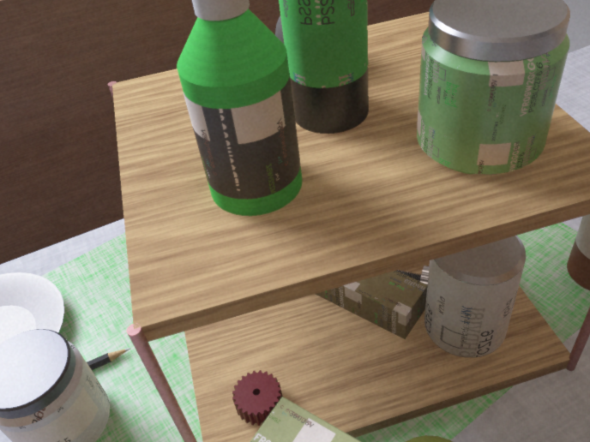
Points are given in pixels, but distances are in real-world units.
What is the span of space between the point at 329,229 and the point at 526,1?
18.2 cm

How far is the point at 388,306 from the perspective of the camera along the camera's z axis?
0.517 m

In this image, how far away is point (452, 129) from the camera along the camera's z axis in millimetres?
361

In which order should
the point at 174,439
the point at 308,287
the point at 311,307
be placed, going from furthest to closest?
the point at 311,307 > the point at 174,439 > the point at 308,287

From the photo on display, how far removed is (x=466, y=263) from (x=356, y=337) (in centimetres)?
14.2

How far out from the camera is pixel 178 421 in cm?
38.7

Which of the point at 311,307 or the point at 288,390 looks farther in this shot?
the point at 311,307

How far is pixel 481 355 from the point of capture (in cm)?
50.6

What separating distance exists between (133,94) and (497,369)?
0.402 m

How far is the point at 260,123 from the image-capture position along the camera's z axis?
1.081 feet

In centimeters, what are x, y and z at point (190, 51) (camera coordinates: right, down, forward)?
(-5.7, -9.3, 31.6)

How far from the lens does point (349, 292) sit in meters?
0.540

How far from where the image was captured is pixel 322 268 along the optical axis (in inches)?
13.30

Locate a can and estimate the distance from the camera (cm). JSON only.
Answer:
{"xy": [473, 297], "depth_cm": 45.1}

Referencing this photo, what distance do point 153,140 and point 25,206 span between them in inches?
22.80

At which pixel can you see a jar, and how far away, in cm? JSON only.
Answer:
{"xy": [43, 396], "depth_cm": 43.9}

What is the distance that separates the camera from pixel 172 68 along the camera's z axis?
35.13 inches

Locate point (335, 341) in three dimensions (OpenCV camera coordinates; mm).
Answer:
(38, 114, 540)

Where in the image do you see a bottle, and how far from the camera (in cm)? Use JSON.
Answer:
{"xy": [239, 101], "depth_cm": 31.6}

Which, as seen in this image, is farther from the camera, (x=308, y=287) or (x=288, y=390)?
(x=288, y=390)
